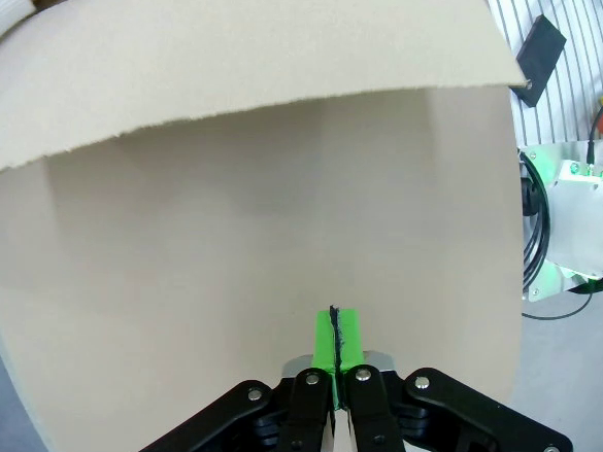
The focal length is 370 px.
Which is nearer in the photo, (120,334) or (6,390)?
(120,334)

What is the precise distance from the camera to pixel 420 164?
1.036ft

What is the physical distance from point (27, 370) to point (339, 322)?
0.404 metres

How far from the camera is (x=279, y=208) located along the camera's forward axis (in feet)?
1.030

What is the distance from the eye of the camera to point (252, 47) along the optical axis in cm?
16.6

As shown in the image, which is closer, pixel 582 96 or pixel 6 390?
pixel 582 96

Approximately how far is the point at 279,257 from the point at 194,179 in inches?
3.90

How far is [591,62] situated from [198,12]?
2.076 feet

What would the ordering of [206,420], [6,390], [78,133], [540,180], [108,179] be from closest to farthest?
[206,420] → [78,133] → [108,179] → [540,180] → [6,390]

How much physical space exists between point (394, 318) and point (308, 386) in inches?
10.04

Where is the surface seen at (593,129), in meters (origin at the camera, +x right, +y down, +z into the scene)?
(0.429, -0.142, 0.418)

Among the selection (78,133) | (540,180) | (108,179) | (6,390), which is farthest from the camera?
(6,390)

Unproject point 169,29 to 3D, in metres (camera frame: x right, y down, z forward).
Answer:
(-0.069, -0.103, 0.169)

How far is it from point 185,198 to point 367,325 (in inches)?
7.91

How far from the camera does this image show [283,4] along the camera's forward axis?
168 millimetres

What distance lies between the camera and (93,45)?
169 millimetres

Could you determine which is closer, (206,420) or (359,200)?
(206,420)

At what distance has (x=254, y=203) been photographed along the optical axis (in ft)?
1.024

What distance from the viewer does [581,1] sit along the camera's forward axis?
1.408ft

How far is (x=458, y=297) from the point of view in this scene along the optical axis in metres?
0.340

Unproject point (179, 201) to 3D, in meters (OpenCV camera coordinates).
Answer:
(-0.104, -0.021, 0.307)

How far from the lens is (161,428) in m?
0.346

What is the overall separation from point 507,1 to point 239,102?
0.515m
